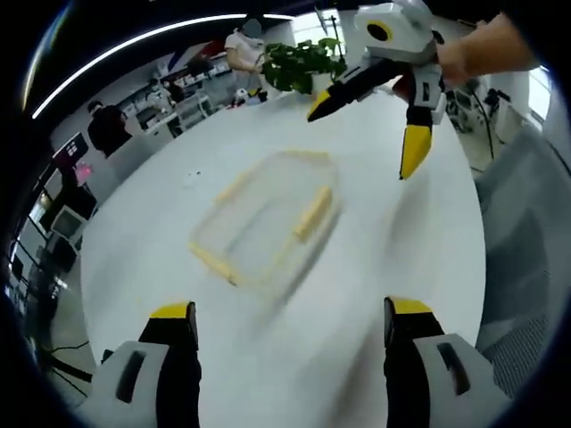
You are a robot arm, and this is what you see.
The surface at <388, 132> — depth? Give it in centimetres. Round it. 38
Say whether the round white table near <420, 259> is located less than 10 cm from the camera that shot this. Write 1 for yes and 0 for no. 0
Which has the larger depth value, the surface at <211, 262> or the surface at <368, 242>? surface at <368, 242>
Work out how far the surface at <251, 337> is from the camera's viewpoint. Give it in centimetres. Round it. 16
